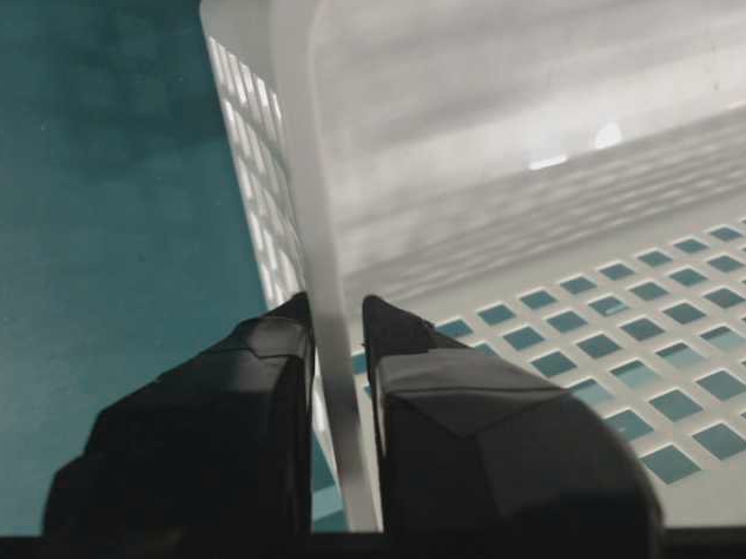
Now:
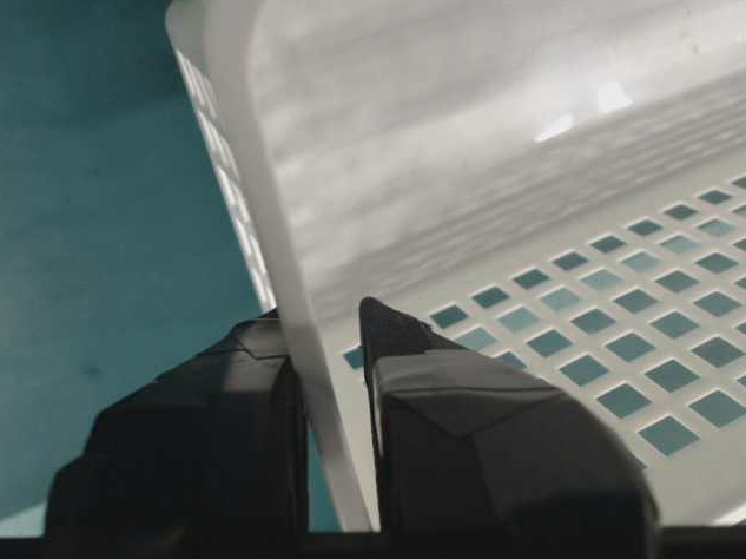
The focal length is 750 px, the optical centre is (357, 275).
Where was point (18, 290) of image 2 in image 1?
[74, 374]
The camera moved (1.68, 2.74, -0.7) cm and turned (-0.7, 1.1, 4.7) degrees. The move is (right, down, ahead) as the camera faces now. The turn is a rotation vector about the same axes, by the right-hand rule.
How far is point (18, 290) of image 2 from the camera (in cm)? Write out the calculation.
In image 1: (74, 374)
Lens distortion: small
Corrected for the turn = (74, 374) rotated by (0.7, -1.1, -4.7) degrees = (67, 389)
Disparity in y = 389 - 290 = 99 px
Pixels from centre = 389 - 275 = 114 px
Depth = (focal length * move down - pixels from centre * move ahead) / disparity = (750 * 2.74 - 114 * (-0.7)) / 99 = (2055 - (-79.8)) / 99 = 2134.8 / 99 = 21.6 cm
